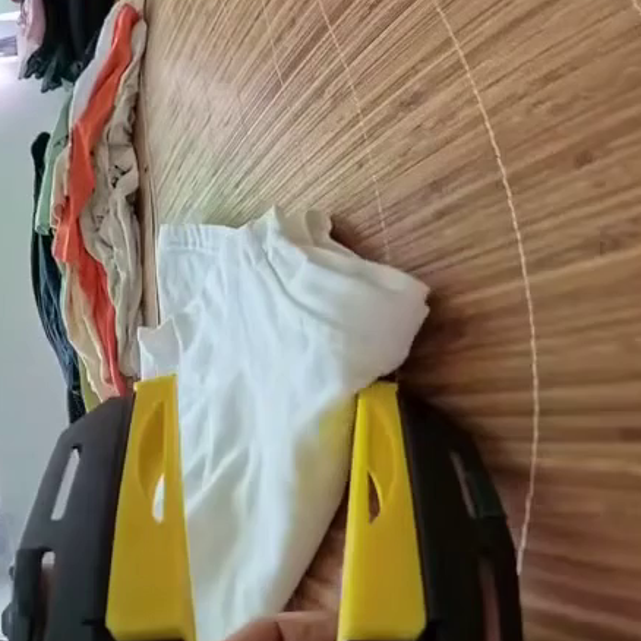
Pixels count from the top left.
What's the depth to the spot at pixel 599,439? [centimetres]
Approx. 10.8 centimetres

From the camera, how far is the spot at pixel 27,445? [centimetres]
Approx. 175.9 centimetres

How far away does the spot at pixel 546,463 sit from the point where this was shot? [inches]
Approx. 4.7 inches

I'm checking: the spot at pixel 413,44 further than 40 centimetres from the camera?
Nope

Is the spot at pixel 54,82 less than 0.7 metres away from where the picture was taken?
Nope

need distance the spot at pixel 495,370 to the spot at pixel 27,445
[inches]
Approx. 93.9 inches

